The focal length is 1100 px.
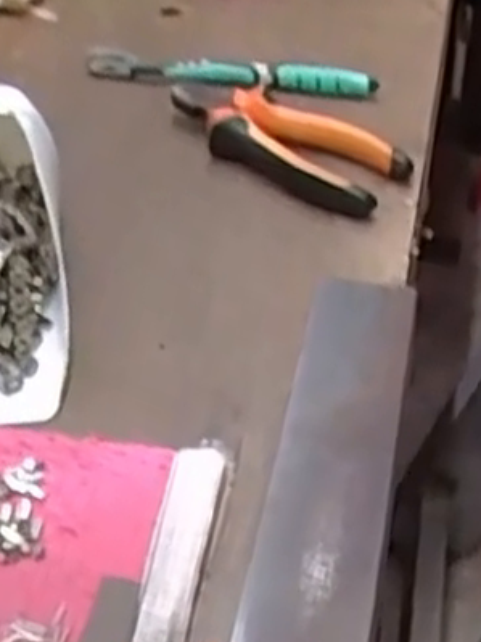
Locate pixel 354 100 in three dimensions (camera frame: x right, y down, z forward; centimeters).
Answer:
(6.9, -13.4, 67.3)

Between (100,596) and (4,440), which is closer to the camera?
(100,596)

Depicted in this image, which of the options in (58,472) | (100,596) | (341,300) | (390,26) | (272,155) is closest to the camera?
(100,596)

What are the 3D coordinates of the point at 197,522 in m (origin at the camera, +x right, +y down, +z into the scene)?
(-0.018, 0.080, 0.443)

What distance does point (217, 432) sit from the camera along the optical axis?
0.49 meters

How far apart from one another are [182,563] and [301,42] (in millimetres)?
431

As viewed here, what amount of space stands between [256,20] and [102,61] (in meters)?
0.12

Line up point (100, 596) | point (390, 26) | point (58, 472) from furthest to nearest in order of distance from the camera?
point (390, 26) → point (58, 472) → point (100, 596)

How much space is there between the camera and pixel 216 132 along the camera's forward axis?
0.63m

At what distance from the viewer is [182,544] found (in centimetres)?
43.6

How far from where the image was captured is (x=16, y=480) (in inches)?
18.08

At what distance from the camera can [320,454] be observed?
47.3cm

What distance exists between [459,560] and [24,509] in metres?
0.90

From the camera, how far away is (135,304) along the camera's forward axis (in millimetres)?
541

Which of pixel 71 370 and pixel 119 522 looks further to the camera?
pixel 71 370

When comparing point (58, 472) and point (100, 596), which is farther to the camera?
point (58, 472)

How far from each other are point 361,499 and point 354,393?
5.7cm

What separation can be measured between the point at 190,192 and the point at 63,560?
0.803 ft

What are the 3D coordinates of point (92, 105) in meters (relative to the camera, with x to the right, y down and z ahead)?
(-0.093, -0.135, 0.682)

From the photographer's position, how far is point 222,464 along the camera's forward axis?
0.47m

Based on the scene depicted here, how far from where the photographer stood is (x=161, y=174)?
62.0cm

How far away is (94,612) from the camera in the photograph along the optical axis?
1.368 ft

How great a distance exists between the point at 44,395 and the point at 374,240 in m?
0.19
